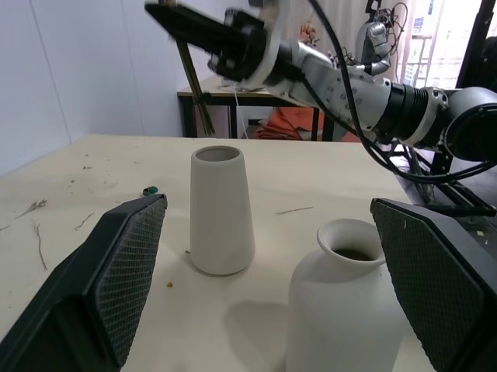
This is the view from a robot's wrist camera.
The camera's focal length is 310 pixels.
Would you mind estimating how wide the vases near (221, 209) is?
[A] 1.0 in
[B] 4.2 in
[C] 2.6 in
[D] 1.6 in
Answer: C
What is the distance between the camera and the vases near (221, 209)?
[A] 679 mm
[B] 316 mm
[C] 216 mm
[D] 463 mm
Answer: B
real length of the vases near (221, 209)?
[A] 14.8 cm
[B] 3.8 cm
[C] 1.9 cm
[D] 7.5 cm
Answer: A
